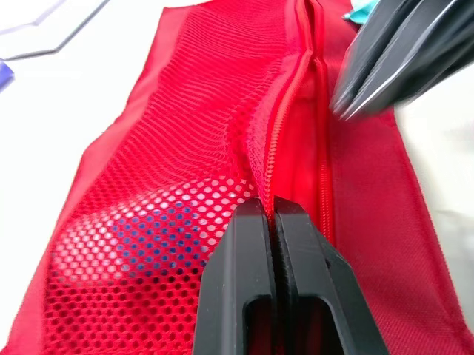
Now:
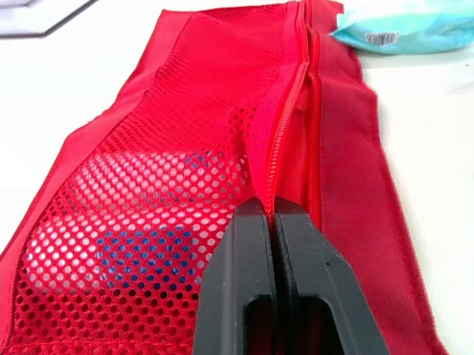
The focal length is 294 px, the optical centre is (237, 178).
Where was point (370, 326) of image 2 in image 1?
on the gripper
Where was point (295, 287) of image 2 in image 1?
on the gripper
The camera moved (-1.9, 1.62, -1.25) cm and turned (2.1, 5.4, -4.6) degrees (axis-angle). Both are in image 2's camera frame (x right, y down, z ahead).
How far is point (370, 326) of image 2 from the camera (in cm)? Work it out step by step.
Match in image 1: it moves with the camera, so can't triangulate
Depth ≈ 5.5 cm
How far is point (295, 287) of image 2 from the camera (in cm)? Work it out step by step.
Match in image 1: it moves with the camera, so can't triangulate
Depth ≈ 5.9 cm
